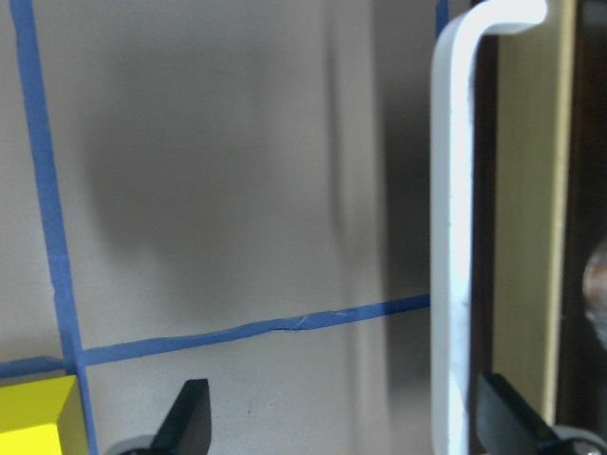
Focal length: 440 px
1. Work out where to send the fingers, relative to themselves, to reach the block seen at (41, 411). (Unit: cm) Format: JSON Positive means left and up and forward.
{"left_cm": 14.2, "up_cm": -3.8, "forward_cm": 4.8}
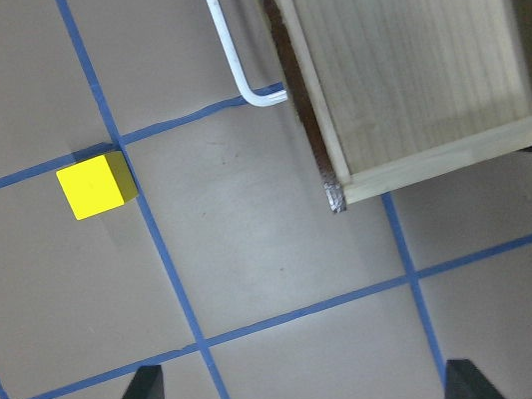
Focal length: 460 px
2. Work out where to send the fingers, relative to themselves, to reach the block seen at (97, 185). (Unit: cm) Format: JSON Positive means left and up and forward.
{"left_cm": 16.9, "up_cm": 4.7, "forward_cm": 27.2}
